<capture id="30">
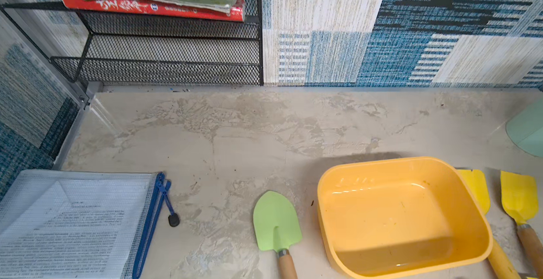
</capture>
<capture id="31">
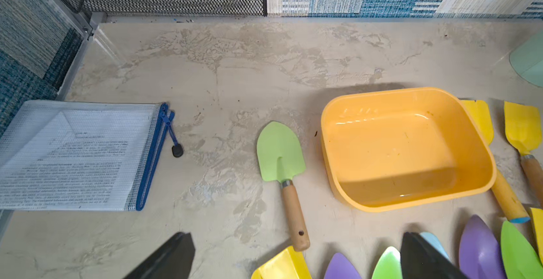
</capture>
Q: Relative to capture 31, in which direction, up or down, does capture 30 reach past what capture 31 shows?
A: up
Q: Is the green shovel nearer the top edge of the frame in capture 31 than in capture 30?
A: yes
